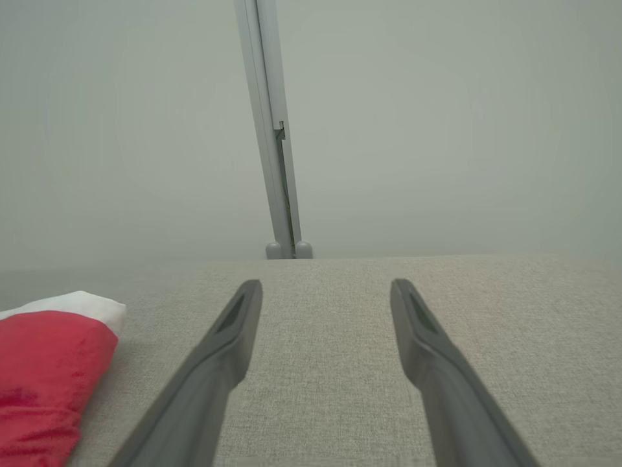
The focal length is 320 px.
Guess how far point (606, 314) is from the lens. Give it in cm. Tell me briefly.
Looking through the camera, point (606, 314) is about 27.6 centimetres away.

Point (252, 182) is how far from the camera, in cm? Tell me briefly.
The estimated depth of point (252, 182) from the camera is 71.4 centimetres.

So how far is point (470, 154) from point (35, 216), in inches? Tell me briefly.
Point (470, 154) and point (35, 216) are 40.3 inches apart.

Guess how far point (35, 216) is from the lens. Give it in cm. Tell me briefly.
Looking through the camera, point (35, 216) is about 81.0 centimetres away.

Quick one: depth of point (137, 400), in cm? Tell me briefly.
Point (137, 400) appears at a camera distance of 22.7 centimetres.

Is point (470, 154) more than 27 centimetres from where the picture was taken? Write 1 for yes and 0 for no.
1

